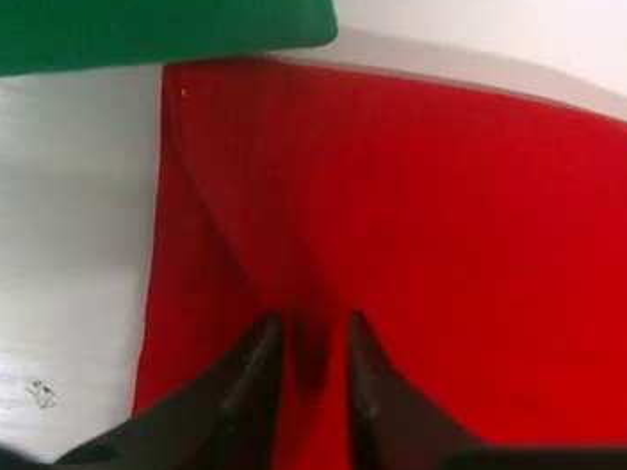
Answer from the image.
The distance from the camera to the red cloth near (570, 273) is 19.0 cm.
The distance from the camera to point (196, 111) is 14.6 cm.
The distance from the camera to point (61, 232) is 14.9 cm.
